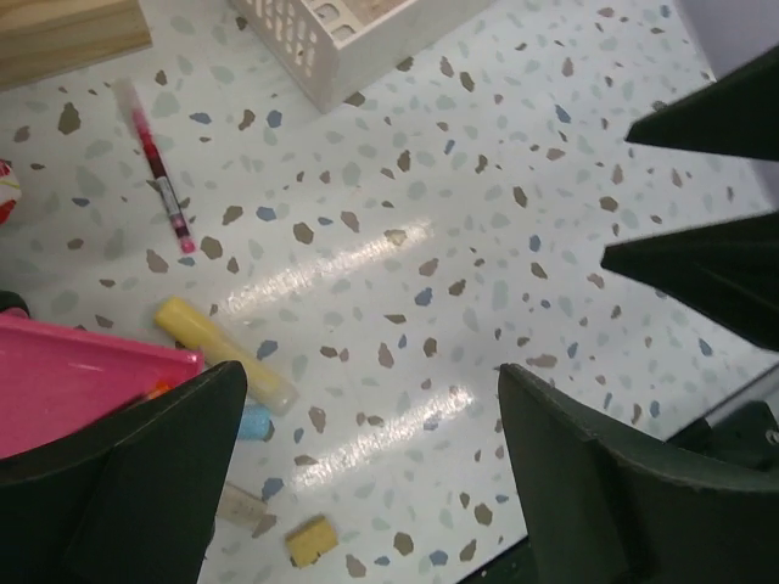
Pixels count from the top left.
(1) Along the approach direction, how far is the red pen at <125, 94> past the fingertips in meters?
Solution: The red pen at <125, 94> lies ahead of the gripper tips, along the gripper axis, by 0.277 m.
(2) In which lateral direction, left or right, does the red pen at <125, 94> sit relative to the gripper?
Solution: To center on the red pen at <125, 94>, the arm must translate left.
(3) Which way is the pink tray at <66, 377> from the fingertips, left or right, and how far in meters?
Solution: To be in line with the pink tray at <66, 377>, the fingertips should slide 0.150 m to the left.
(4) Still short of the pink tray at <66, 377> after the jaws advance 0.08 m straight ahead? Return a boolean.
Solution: False
